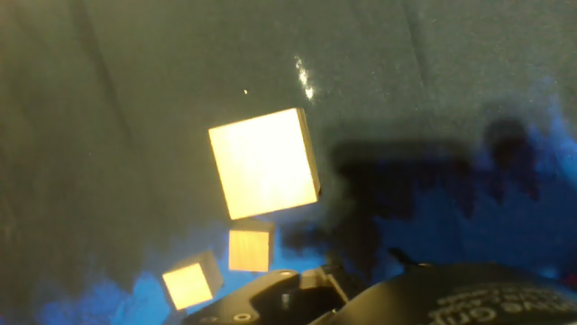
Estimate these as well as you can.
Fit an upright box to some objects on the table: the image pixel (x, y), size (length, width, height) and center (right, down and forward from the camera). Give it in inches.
wooden block: [196, 279]; [1.4, 1.3, 1.1]; [-2.8, 3.4, 12.4] in

